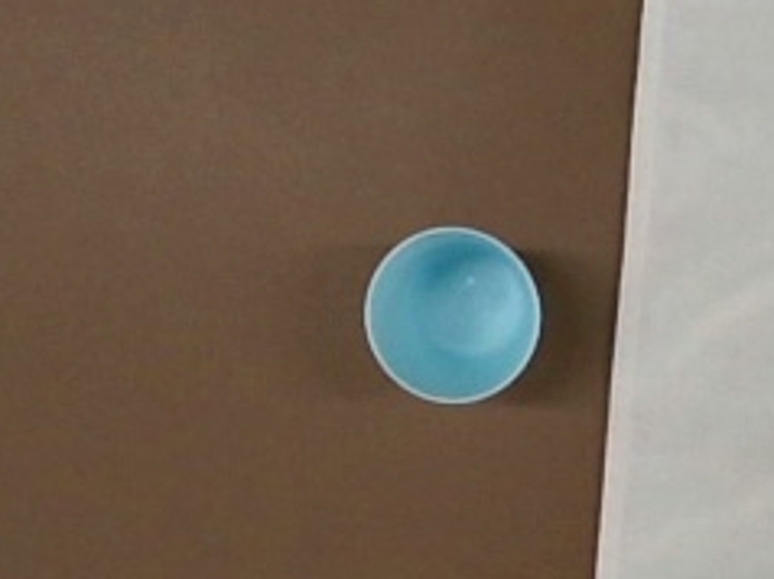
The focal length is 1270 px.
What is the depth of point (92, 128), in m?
0.63
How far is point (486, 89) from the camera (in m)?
0.62
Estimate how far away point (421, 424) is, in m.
0.65
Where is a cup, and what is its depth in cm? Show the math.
Position in the image: (453, 310)
Opposite edges: (365, 317), (541, 317)
Size in the image = 541 - 365 = 176 px
True size ≈ 8.5 cm
Depth = focal length * true size / size in the image = 1270 * 8.5 / 176 = 61.3 cm
